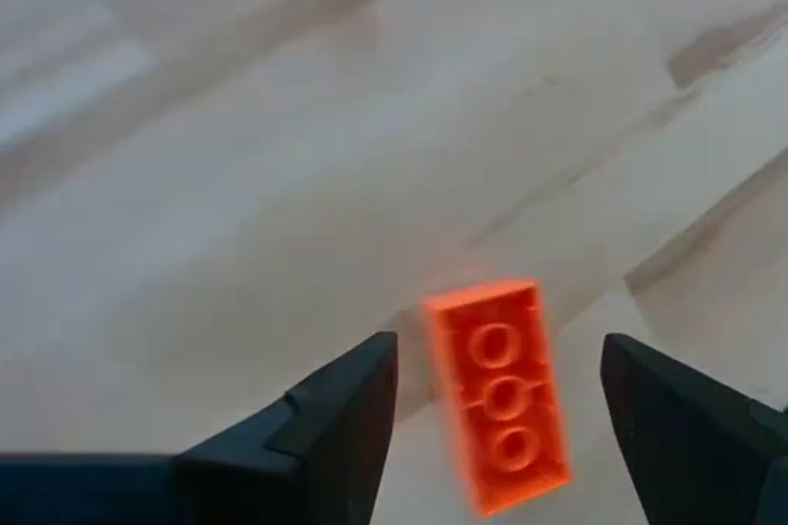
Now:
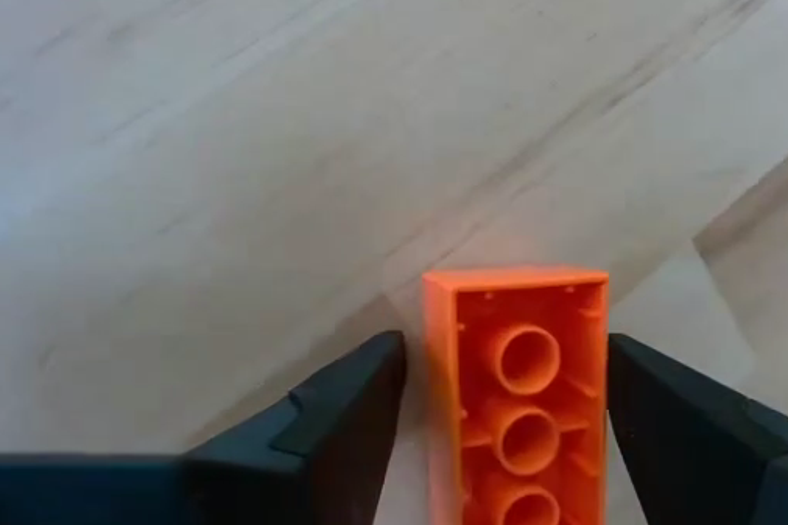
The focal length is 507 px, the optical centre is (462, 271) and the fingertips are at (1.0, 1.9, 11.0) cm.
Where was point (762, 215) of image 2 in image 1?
[678, 262]
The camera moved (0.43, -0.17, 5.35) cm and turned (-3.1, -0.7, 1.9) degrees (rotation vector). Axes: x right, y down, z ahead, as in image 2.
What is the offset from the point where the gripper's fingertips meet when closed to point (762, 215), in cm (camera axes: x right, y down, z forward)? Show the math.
Match in image 1: (678, 262)
Lens distortion: small
With the camera's turn undone = (678, 262) rotated by (3.1, 0.7, -1.9) degrees = (685, 227)
Disparity in x = 685 - 762 = -77 px
Pixels from centre = 685 - 462 = 223 px
Depth = (focal length * move right - pixels from centre * move ahead) / disparity = (507 * 0.43 - 223 * 5.35) / (-77) = (218.01 - 1193.05) / (-77) = -975.04 / (-77) = 12.7 cm
Right of the camera = (x - centre x) * depth / focal length = (762 - 462) * 12.7 / 507 = 7.5 cm
Down from the camera = (y - centre y) * depth / focal length = (215 - 271) * 12.7 / 507 = -1.4 cm
Offset = (right, down, depth) - fingertips = (7.5, -1.4, 12.7) - (1.0, 1.9, 11.0) = (6.5, -3.3, 1.7) cm
Between the fingers? no
